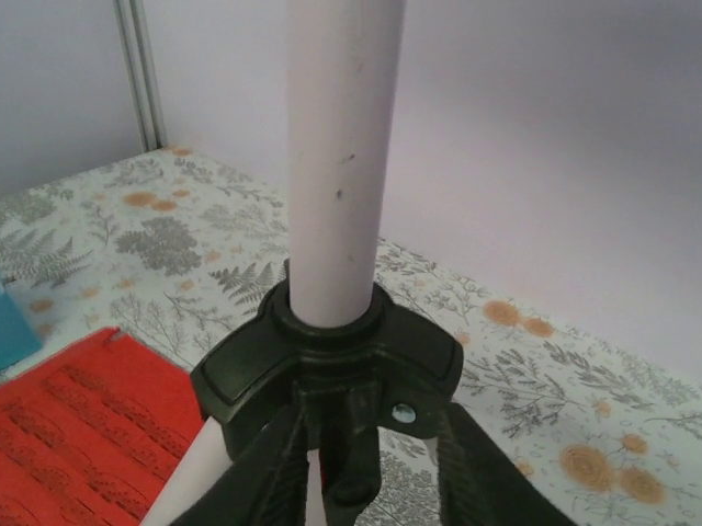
How much extra depth does pixel (489, 289) have over pixel (663, 423)? Use centimetres. Leave out the unit.
Answer: 13.8
How much extra depth does pixel (91, 122) have over pixel (554, 138)? Use centimetres. Leave out the unit.
Answer: 31.1
How much extra depth does pixel (109, 208) have over pixel (339, 33)? Use centimetres. Leave out the unit.
Answer: 54.0
What depth would a depth sensor at the camera report for pixel (37, 58)? Use centimetres. Leave out the unit.
Answer: 64.3
What's the 3D distance pixel (489, 289) to pixel (109, 208)? Use centimetres. Leave out the unit.
Answer: 49.4
